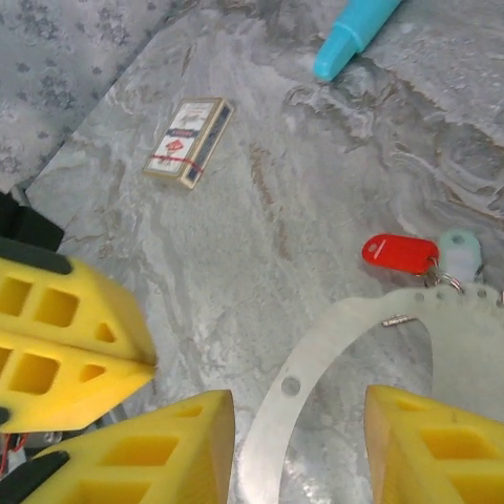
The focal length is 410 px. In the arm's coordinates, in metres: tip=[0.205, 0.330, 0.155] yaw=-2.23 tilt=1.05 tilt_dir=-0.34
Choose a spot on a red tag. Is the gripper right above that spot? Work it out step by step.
Red tag: pixel (406, 254)
Going straight down, the gripper lands at: (435, 447)
Offset right in the image ≈ 0.005 m, after correcting for the viewing angle (in raw pixels, the point is left of the landing spot)
Offset up in the image ≈ 0.098 m
Image right, in the arm's axes = (cos(yaw), sin(yaw)) = (cos(-2.23), sin(-2.23)) = (-0.612, -0.790)
Image up, in the arm's axes = (-sin(yaw), cos(yaw)) = (0.790, -0.612)
Move = offset right · image right + offset up · image up = 0.005 · (-0.612, -0.790) + 0.098 · (0.790, -0.612) = (0.074, -0.064) m
Target = tip + move = (0.205, 0.330) + (0.074, -0.064) = (0.279, 0.266) m
Length of the move = √(0.074² + (-0.064)²) = 0.098 m
Lined up (within 0.02 m)? 0.098 ≥ 0.02, so no
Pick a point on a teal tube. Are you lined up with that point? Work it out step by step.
Teal tube: pixel (362, 18)
Going straight down, the gripper lands at: (435, 447)
Offset right in the image ≈ 0.007 m, after correcting for the viewing angle (in raw pixels, the point is left of the landing spot)
Offset up in the image ≈ 0.293 m
Image right, in the arm's axes = (cos(yaw), sin(yaw)) = (cos(-2.23), sin(-2.23)) = (-0.612, -0.790)
Image up, in the arm's axes = (-sin(yaw), cos(yaw)) = (0.790, -0.612)
Move = offset right · image right + offset up · image up = 0.007 · (-0.612, -0.790) + 0.293 · (0.790, -0.612) = (0.227, -0.185) m
Target = tip + move = (0.205, 0.330) + (0.227, -0.185) = (0.432, 0.145) m
Length of the move = √(0.227² + (-0.185)²) = 0.293 m
Lined up (within 0.02 m)? 0.293 ≥ 0.02, so no
